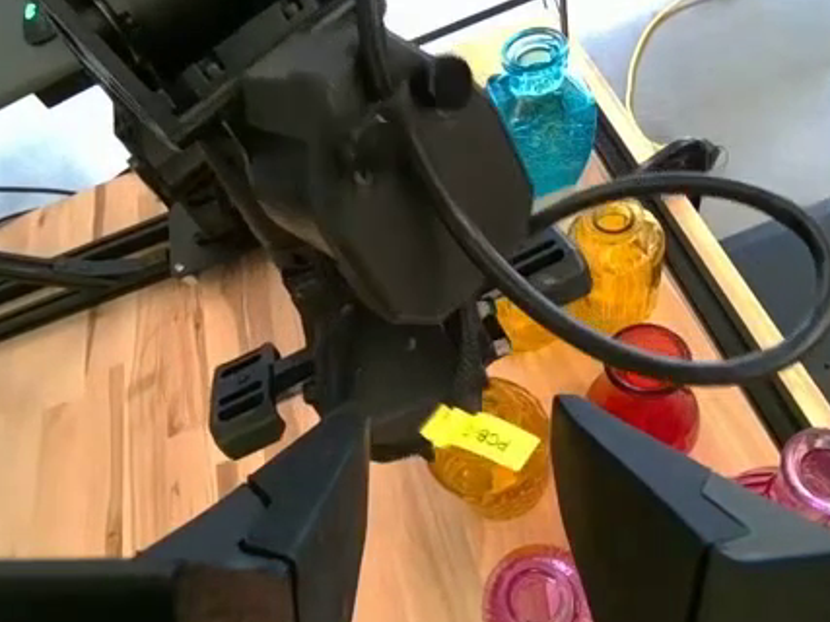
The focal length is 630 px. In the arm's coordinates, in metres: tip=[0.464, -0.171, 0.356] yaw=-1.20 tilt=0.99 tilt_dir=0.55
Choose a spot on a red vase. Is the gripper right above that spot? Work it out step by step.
Red vase: pixel (646, 401)
Going straight down, the gripper lands at: (548, 616)
Error right in the image ≈ 0.062 m
Error up in the image ≈ 0.108 m
Image right, in the arm's axes = (cos(yaw), sin(yaw)) = (cos(-1.20), sin(-1.20)) = (0.362, -0.932)
Image up, in the arm's axes = (-sin(yaw), cos(yaw)) = (0.932, 0.362)
Move = error right * image right + error up * image up = 0.062 * (0.362, -0.932) + 0.108 * (0.932, 0.362) = (0.123, -0.019) m
Goal = tip + move = (0.464, -0.171) + (0.123, -0.019) = (0.587, -0.190) m
Distance to move = sqrt(0.123^2 + (-0.019)^2) = 0.124 m
Lined up (within 0.02 m)? 0.124 >= 0.02, so no
